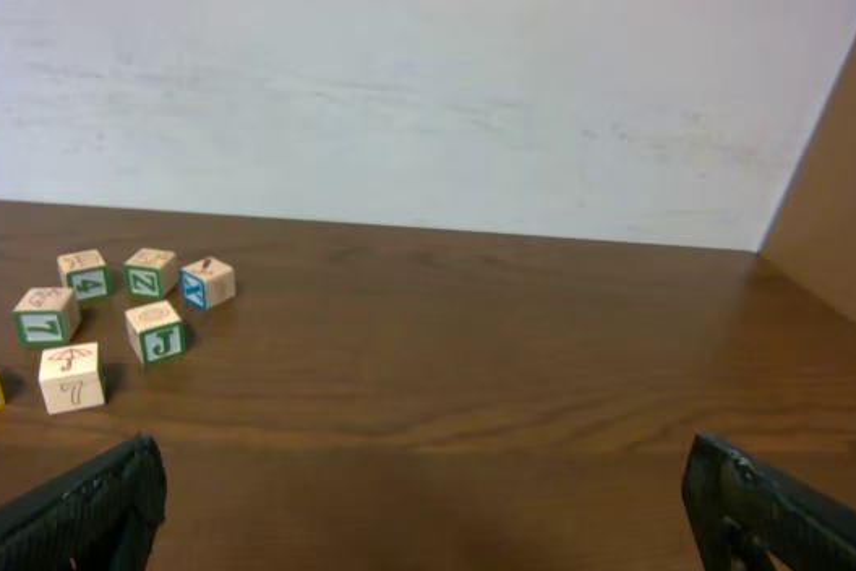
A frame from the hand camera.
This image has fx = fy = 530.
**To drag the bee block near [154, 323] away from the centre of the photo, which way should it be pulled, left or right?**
left

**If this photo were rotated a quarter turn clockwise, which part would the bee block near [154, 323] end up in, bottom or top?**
top

